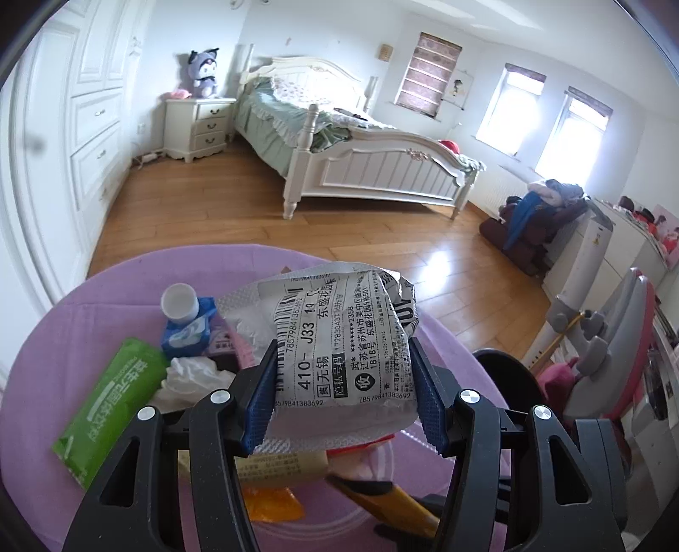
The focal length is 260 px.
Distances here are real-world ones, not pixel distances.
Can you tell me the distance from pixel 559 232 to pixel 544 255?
1.116ft

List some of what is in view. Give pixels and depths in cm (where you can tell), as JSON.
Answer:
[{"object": "green packet", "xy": [110, 399]}, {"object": "crumpled silver mailer bag", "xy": [339, 339], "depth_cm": 10.9}]

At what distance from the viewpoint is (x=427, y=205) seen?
260.6cm

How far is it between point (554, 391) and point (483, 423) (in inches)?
26.43

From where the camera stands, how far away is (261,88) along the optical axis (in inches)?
88.28

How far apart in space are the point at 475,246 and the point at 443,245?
473 millimetres

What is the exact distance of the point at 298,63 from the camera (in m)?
2.328

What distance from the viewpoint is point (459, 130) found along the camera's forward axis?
305.9 cm

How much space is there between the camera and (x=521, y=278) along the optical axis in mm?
2005

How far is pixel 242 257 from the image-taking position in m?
0.306

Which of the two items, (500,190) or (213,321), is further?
(500,190)

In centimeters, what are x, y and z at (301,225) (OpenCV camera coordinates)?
(-24.1, -34.9, 153.7)

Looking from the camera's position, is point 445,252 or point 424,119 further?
point 424,119

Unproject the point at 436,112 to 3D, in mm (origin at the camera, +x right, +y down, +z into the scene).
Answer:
(1429, -2579, 3156)

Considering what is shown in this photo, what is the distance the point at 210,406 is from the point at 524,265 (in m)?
2.741

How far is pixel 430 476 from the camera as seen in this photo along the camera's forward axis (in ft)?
0.579

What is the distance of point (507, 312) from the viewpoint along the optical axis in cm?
148.3

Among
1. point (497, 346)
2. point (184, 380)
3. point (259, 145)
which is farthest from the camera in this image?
point (259, 145)
